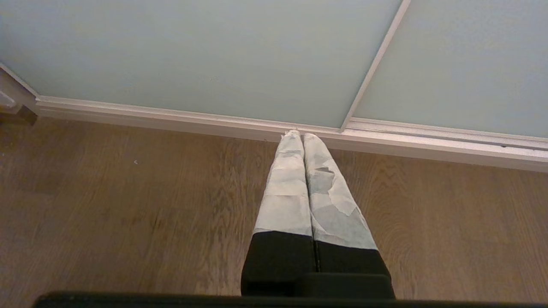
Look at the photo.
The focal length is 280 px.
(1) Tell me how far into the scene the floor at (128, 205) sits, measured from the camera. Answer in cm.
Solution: It's about 69.5cm away.
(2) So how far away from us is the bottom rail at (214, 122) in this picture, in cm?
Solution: The camera is 74.6cm from the bottom rail at (214, 122).
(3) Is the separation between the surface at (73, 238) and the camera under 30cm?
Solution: no
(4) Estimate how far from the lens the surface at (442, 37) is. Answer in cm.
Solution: The surface at (442, 37) sits about 45.5cm away.
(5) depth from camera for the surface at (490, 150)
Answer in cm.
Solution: The camera is 75.6cm from the surface at (490, 150).
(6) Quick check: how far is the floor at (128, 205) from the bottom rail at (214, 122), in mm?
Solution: ~306mm
